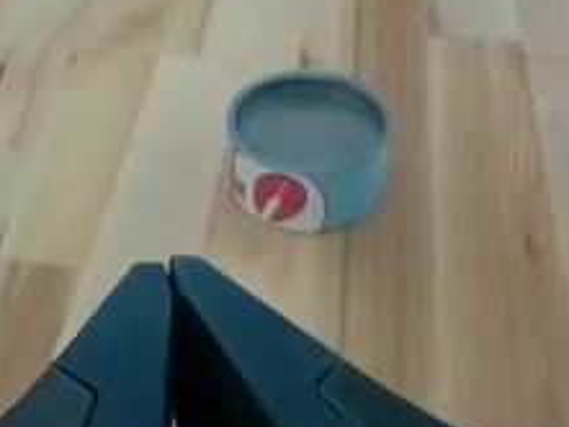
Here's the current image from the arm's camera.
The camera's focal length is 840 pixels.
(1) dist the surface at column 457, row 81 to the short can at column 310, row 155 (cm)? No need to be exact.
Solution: Approximately 11 cm
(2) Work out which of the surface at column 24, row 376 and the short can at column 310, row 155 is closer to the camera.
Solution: The surface at column 24, row 376
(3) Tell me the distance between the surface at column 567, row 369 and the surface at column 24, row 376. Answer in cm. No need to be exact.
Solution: Approximately 18 cm
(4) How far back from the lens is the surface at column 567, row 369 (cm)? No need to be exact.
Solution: Approximately 31 cm
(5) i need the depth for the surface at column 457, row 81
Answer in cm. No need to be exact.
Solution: Approximately 42 cm
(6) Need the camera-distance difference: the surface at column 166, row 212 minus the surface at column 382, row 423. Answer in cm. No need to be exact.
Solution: Approximately 28 cm
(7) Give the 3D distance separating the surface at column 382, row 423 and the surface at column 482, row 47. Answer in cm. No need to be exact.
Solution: Approximately 39 cm
